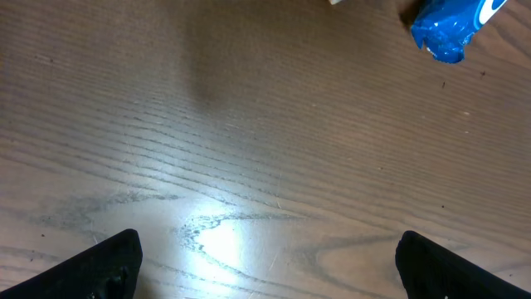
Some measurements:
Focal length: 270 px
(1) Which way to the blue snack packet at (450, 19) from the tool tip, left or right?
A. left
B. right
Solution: B
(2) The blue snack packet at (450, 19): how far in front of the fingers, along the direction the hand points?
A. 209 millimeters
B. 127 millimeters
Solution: B
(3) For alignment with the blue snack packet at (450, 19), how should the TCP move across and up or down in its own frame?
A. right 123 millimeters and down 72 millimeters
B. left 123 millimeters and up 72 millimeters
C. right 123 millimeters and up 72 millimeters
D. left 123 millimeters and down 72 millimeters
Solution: C
